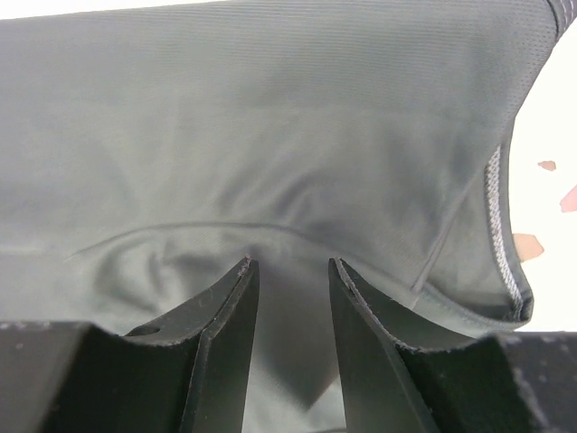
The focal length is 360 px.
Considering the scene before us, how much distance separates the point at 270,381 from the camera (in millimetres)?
207

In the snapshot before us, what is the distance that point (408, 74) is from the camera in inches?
5.85

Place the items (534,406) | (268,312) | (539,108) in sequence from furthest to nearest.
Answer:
(268,312) > (539,108) > (534,406)

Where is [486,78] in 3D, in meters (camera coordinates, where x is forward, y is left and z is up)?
(0.142, -0.080, 0.056)

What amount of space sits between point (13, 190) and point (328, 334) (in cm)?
18.7

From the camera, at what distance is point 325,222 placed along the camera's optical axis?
7.00 inches

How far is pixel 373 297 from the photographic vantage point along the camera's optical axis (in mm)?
97

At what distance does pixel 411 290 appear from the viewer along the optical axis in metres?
0.184

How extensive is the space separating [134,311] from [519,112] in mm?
221

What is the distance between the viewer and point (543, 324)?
0.606 feet

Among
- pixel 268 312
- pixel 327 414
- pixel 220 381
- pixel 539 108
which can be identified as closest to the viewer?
pixel 220 381

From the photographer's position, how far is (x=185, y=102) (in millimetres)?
164

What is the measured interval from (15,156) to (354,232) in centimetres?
17.7

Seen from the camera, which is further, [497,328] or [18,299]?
[18,299]

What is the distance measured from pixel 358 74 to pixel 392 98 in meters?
0.018

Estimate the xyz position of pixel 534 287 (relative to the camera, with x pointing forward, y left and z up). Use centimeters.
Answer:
(17.8, -12.6, -3.7)

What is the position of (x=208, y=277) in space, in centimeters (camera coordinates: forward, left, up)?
(19.3, 4.3, -3.3)

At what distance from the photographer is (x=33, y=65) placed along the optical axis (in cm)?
16.5

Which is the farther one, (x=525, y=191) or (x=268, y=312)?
(x=268, y=312)

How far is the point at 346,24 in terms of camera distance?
5.69 inches

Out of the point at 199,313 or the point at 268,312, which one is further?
the point at 268,312

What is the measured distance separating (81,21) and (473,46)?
0.165m

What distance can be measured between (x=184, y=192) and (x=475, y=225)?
144 millimetres
